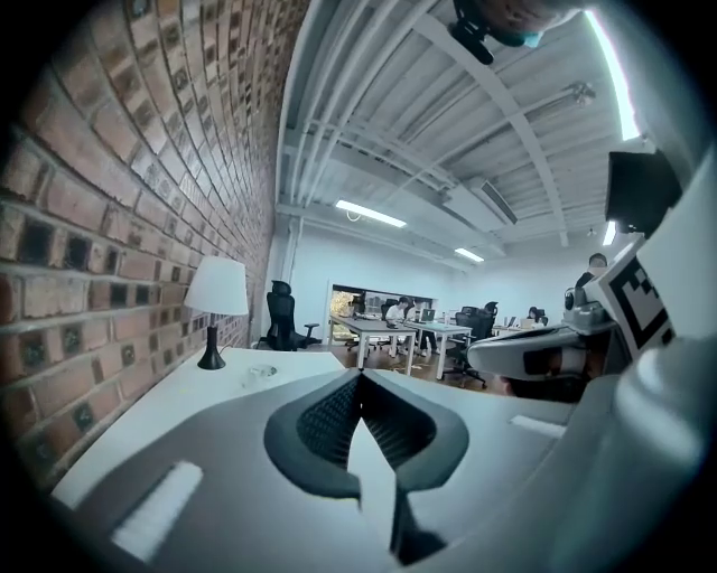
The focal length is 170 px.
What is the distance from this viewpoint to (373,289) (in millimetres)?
4074

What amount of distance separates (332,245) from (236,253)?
9.308 ft

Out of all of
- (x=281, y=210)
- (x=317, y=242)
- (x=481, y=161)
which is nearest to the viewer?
(x=481, y=161)

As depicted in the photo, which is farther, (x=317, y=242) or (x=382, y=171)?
(x=317, y=242)

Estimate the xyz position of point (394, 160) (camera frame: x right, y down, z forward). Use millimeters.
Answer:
(438, -1485, 1708)

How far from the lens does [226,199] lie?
0.602 m

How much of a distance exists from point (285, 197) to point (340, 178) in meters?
1.037

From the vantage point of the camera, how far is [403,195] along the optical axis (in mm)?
2481

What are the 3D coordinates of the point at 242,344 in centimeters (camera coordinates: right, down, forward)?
(-110.1, 55.9, 139.0)

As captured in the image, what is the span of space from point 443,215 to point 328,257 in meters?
2.467

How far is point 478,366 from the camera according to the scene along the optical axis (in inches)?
5.18

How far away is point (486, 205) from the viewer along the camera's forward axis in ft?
6.992

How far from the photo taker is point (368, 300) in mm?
4074

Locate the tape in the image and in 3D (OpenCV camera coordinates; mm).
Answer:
[260, 372], at (-277, 246, 412)

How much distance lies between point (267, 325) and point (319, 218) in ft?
7.577

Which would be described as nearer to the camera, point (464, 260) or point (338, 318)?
point (338, 318)

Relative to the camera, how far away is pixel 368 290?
4.044 m

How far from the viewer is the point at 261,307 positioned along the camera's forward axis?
2.828m
